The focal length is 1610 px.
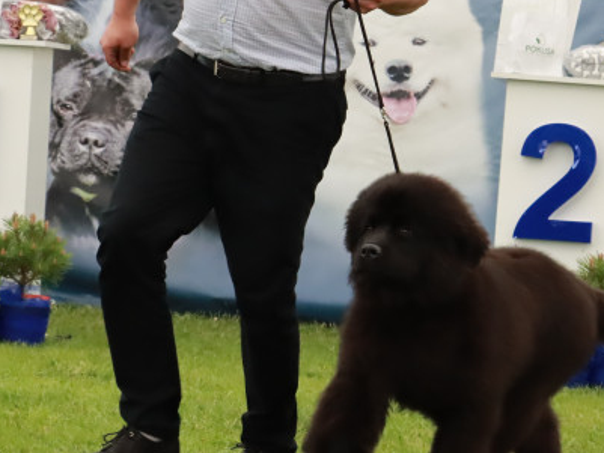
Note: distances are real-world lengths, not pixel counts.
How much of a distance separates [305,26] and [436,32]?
3955mm

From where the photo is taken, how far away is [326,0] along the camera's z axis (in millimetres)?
3864

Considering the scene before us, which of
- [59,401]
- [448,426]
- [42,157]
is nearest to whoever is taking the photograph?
[448,426]

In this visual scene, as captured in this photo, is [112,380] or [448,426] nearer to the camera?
[448,426]

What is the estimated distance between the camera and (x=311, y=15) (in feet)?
12.6

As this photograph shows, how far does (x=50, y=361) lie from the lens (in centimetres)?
607

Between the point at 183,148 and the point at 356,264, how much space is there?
60cm

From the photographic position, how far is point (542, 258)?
4.15 meters

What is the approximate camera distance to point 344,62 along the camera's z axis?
13.3 feet

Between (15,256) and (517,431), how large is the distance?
3247 millimetres

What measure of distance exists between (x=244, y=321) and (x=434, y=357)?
24.7 inches

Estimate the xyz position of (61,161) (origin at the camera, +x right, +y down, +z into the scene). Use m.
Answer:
(-1.19, -0.32, 7.97)

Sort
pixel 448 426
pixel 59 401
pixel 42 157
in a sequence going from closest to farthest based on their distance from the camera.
pixel 448 426 < pixel 59 401 < pixel 42 157

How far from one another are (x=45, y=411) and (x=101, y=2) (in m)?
3.37

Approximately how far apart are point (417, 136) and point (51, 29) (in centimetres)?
186

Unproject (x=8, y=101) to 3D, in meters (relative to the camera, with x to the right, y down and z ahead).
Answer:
(-1.25, -0.53, 6.90)

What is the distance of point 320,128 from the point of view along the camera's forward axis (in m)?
3.90

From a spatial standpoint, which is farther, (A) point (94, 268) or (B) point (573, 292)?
(A) point (94, 268)

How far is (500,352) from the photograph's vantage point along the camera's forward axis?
3661 mm

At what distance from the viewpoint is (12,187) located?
6880 mm

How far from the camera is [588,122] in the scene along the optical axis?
22.2 feet

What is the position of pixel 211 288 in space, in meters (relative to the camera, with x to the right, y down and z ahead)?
(-0.44, 0.30, 7.98)

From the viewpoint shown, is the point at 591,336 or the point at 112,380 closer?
the point at 591,336
